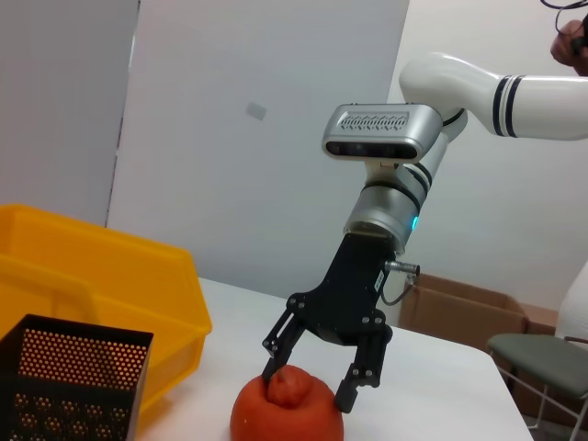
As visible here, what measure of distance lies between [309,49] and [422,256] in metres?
2.174

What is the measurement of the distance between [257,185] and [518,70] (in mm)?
2108

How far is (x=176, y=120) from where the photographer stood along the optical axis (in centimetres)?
87.1

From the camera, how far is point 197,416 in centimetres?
45.8

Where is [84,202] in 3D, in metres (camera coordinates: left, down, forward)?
(0.292, -0.030, 0.811)

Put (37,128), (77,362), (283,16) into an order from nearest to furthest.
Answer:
(77,362)
(37,128)
(283,16)

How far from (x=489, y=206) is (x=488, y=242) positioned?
187 mm

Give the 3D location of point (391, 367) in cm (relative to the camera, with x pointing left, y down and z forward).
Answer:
(-11.9, 16.5, 64.3)

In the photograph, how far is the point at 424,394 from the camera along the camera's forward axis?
0.590 meters

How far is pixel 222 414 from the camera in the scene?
46.7 cm

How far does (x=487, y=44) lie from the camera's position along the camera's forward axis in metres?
2.551

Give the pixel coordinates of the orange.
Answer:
(284, 414)

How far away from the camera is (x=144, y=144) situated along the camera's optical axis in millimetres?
874

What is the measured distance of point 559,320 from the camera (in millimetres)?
2284

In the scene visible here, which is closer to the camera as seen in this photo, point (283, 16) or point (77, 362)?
point (77, 362)

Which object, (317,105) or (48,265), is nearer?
(48,265)

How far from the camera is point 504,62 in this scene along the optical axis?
2.568 metres

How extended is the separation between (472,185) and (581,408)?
1125 millimetres
